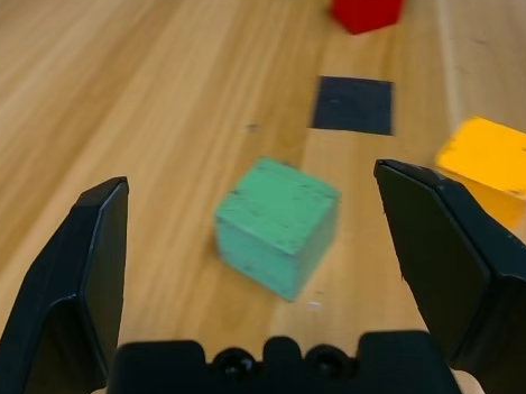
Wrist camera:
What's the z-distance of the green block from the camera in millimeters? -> 180
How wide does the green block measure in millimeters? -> 54
